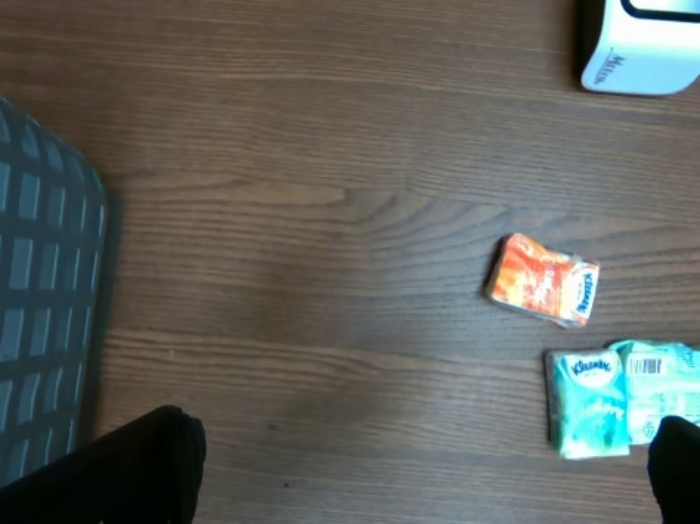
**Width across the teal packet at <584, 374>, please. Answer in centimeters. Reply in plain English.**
The span of the teal packet at <584, 374> from edge to edge is 5.5 centimeters.

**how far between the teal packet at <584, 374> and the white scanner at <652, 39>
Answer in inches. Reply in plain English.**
Taking depth into account, the teal packet at <584, 374> and the white scanner at <652, 39> are 9.5 inches apart.

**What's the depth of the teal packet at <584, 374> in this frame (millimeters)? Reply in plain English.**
The distance between the lens and the teal packet at <584, 374> is 346 millimeters.

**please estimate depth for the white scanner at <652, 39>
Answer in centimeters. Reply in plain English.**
The z-distance from the camera to the white scanner at <652, 39> is 33.5 centimeters.

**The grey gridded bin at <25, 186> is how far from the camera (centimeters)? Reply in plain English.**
The estimated depth of the grey gridded bin at <25, 186> from the camera is 23.9 centimeters.

